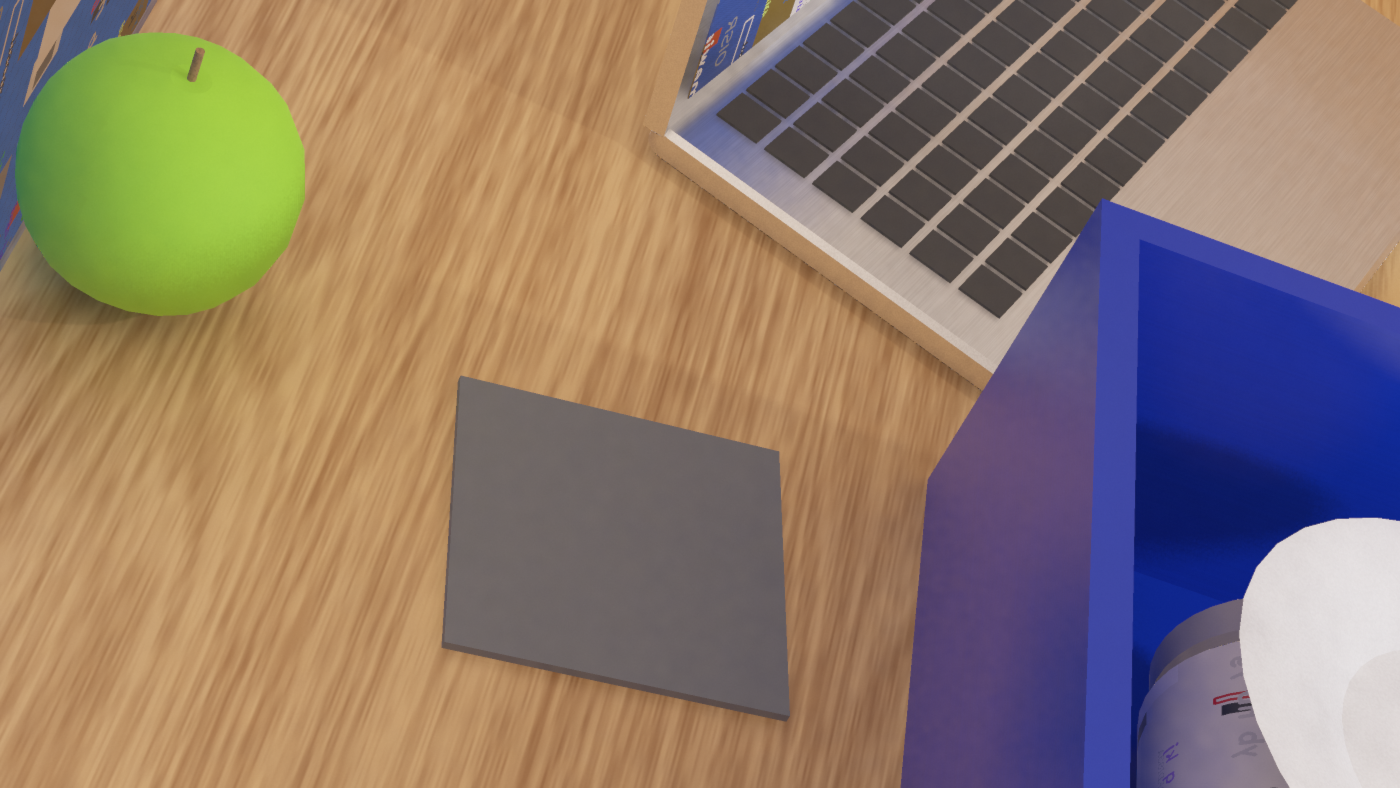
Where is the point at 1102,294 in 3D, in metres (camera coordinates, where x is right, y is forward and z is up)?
(0.105, 0.781, 0.026)

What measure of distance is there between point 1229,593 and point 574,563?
20.7 centimetres

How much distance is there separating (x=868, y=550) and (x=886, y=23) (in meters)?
0.23

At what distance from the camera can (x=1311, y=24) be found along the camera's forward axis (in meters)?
1.11

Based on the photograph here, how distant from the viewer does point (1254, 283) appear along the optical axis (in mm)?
809

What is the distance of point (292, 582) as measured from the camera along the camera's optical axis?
30.72 inches

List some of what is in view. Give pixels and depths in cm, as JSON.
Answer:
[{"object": "tile", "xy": [616, 550], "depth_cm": 82.4}]

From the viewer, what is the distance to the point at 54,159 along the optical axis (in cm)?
78.1

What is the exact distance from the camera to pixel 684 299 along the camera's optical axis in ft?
2.97

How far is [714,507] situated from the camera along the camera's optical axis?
84.8 cm

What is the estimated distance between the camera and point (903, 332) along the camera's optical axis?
92.7 cm

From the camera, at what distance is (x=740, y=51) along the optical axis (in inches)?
37.72

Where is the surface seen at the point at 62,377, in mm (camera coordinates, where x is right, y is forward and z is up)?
(-170, 800, 4)

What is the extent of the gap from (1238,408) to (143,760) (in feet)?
1.05

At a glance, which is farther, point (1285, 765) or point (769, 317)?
point (769, 317)

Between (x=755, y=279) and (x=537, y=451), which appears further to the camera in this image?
(x=755, y=279)

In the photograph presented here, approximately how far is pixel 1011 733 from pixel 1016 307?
0.24 meters
